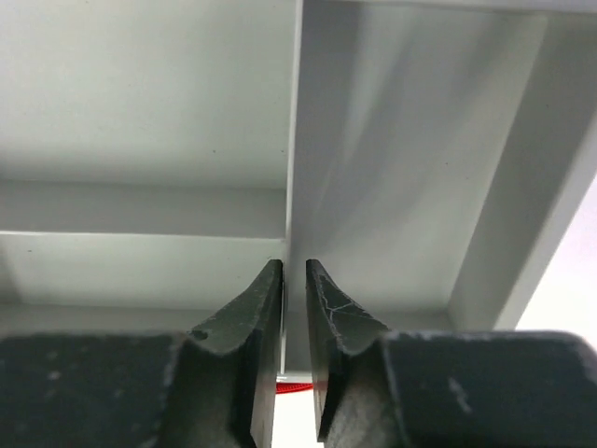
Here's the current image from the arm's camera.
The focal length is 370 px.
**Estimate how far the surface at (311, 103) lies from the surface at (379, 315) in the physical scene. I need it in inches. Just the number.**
4.4

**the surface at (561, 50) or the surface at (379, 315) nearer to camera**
surface at (561, 50)

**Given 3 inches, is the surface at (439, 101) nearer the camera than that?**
No.

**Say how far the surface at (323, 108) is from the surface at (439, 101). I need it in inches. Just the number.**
1.7

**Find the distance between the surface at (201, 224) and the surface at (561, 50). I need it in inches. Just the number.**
5.3

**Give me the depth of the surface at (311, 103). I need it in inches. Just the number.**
5.2

